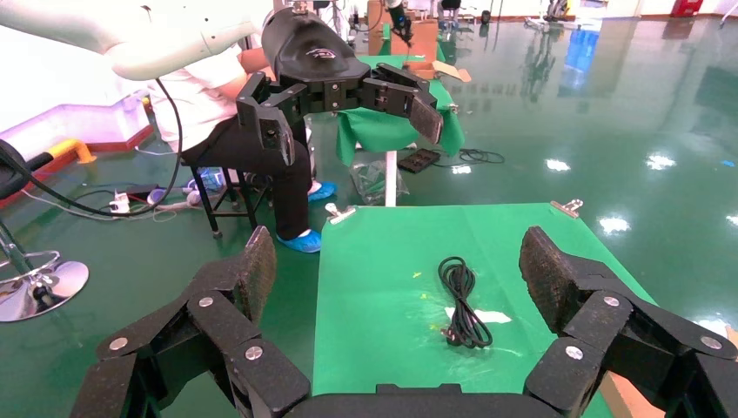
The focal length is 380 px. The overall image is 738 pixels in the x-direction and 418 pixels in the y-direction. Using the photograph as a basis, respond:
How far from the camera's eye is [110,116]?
2.626m

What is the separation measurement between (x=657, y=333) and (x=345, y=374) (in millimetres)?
502

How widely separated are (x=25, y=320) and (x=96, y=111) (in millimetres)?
1670

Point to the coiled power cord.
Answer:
(460,306)

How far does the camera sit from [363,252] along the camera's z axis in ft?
2.507

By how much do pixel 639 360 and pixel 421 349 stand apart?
50.6cm

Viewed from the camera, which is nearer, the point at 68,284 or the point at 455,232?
the point at 455,232

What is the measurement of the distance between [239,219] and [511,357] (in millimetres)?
1732

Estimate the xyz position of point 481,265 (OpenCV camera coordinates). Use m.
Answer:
(0.211, 0.099, 0.726)

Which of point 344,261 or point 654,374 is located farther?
point 344,261

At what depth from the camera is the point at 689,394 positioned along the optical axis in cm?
8.2

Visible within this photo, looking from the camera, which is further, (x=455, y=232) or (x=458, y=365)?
(x=455, y=232)

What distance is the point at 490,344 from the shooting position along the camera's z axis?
0.576 metres

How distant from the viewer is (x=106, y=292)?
160.6 centimetres

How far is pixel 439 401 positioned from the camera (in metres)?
0.067

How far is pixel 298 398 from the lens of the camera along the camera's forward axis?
69 millimetres

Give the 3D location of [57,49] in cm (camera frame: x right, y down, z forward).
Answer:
(-198.2, -103.4, 237.0)

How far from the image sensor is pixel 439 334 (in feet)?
1.942
